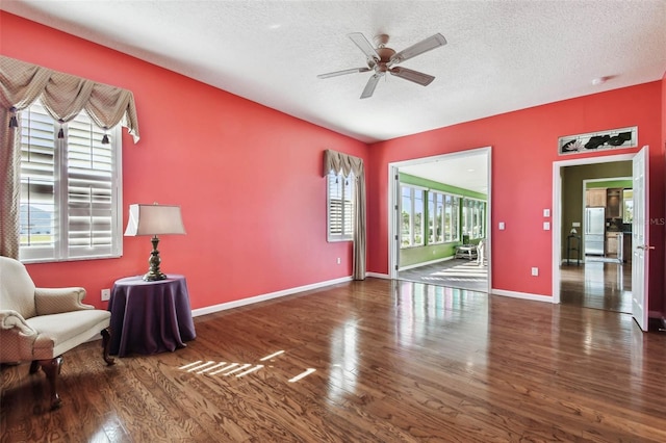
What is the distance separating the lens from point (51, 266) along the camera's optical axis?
2.84 m

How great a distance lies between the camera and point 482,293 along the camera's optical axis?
5.12 m

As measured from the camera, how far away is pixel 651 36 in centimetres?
290

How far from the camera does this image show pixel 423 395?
212 centimetres

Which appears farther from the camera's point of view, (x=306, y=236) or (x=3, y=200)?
(x=306, y=236)

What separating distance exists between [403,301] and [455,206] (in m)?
7.80

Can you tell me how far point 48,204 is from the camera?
112 inches

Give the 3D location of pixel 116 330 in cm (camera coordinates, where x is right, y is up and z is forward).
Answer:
(-199, -100, 279)

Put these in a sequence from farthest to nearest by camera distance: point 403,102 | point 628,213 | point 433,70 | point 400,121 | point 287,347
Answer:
point 628,213
point 400,121
point 403,102
point 433,70
point 287,347

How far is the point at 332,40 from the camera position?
300cm

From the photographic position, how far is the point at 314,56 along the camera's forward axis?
3.29 metres

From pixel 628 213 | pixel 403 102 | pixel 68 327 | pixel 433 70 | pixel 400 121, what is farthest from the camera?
pixel 628 213

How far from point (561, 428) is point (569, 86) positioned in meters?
4.12

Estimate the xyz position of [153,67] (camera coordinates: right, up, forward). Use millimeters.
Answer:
(-2065, 1778, 3498)

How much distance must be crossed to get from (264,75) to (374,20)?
5.16 ft

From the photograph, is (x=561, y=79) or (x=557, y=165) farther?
(x=557, y=165)

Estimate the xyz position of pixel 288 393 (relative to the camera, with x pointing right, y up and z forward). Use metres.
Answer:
(-0.31, -1.21, 2.14)

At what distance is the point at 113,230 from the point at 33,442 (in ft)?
6.66

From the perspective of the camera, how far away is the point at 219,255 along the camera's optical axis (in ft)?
13.5

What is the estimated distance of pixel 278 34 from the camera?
2.91 m

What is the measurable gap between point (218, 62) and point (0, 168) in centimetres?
220

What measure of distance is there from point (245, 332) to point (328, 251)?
106 inches
